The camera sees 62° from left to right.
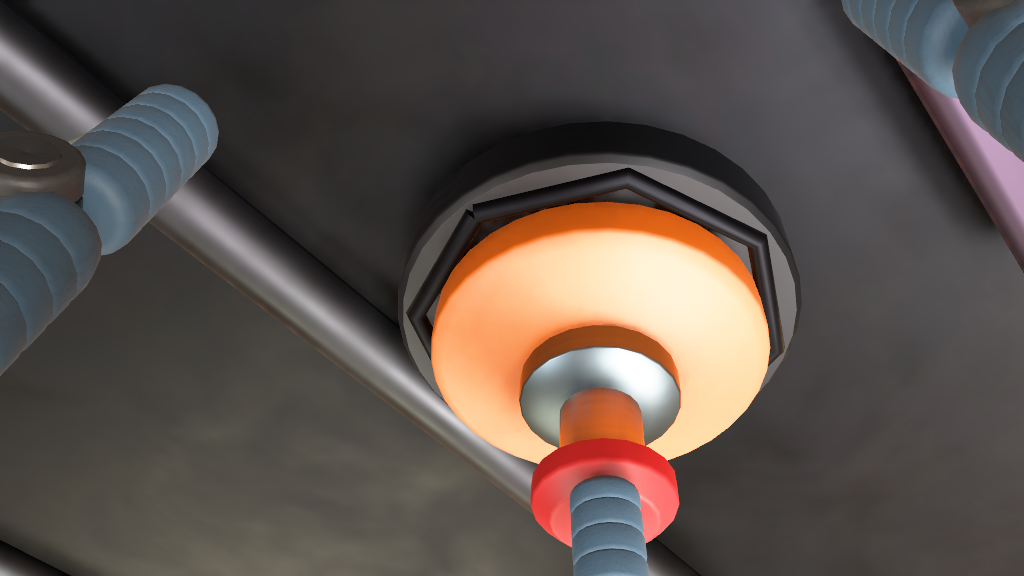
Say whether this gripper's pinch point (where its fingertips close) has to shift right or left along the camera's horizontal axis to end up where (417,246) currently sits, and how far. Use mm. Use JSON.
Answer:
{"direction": "left", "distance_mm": 34}

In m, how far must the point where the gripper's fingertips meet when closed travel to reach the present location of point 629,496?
0.062

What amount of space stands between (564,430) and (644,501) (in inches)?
1.21

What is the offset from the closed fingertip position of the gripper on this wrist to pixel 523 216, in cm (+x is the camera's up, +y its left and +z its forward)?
(0.9, 0.4, 6.4)

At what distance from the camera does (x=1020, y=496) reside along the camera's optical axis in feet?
1.069

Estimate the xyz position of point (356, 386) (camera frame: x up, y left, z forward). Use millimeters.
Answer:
(-35, 55, 303)

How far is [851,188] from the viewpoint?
0.242 metres

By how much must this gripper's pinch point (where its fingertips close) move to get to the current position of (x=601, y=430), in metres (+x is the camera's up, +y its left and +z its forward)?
(-0.045, -0.015, 0.046)

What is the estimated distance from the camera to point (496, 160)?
0.759ft

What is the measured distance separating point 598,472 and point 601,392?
3.0 cm

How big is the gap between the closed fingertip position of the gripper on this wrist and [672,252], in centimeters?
5.9

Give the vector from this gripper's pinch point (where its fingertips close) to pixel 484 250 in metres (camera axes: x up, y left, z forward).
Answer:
(0.000, 0.015, 0.061)

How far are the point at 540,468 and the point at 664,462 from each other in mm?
30

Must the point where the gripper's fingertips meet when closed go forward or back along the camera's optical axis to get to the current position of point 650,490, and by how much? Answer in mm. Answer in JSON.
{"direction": "forward", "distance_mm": 32}

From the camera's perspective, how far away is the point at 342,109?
233mm

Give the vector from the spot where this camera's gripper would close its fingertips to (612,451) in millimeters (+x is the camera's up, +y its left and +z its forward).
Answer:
(-48, -16, 32)

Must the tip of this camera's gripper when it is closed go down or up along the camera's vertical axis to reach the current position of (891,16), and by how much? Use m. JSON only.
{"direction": "up", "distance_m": 0.027}

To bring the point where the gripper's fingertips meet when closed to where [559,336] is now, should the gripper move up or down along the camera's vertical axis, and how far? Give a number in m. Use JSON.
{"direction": "down", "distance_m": 0.023}

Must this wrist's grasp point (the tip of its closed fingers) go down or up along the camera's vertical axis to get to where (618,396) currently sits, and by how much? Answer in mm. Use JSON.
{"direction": "down", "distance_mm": 38}

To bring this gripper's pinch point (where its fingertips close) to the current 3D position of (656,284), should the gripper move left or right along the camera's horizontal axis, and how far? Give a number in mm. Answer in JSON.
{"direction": "right", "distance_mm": 30}
